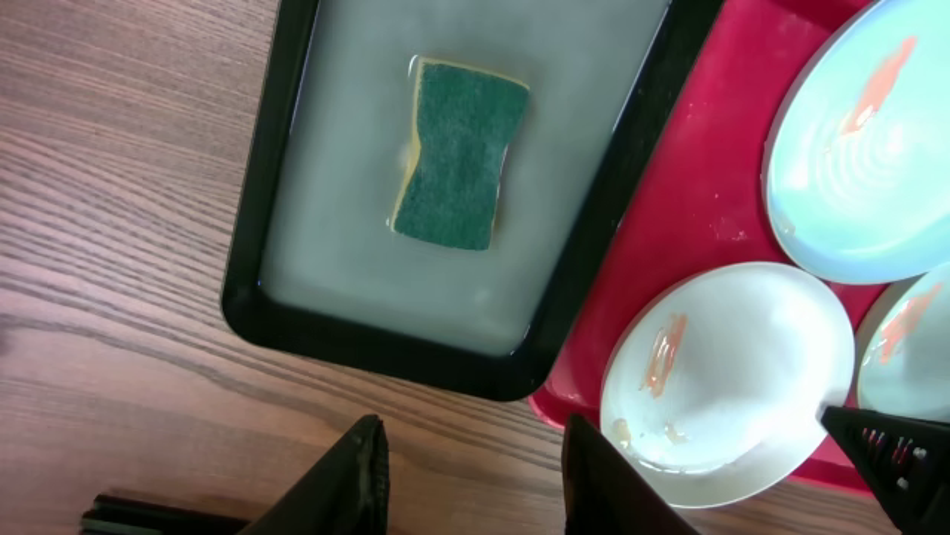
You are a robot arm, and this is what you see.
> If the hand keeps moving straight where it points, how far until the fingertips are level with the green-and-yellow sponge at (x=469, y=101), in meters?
Roughly 0.173 meters
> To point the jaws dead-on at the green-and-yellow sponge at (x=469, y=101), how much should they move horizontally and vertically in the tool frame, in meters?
Left 0.003 meters, then up 0.042 meters
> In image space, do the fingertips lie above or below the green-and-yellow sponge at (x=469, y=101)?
Below
